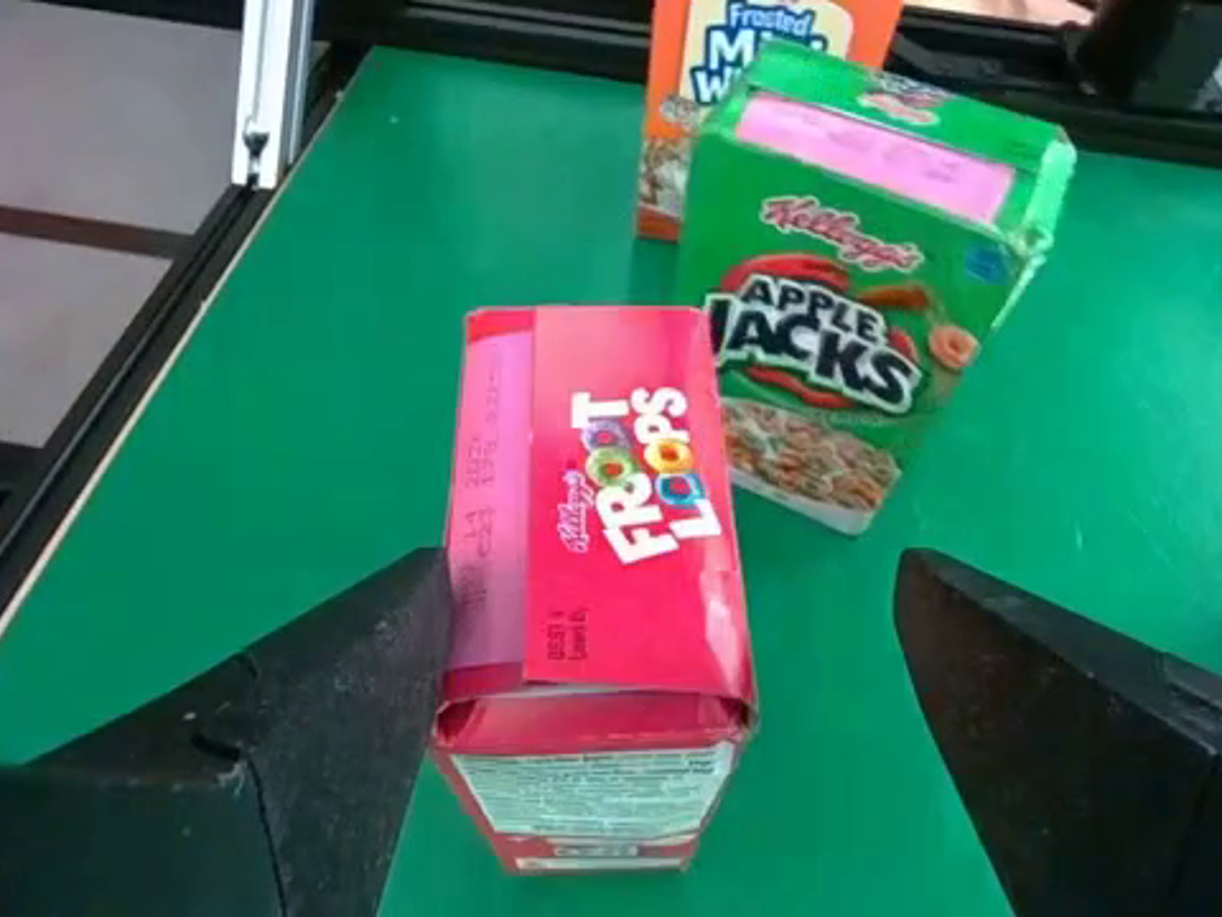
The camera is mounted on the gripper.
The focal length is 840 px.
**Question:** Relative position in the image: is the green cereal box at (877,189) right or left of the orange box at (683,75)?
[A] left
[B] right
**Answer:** B

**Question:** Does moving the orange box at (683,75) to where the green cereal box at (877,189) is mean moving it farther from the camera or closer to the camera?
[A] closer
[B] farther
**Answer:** A

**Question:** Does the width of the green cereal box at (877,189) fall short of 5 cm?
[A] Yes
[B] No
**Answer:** B

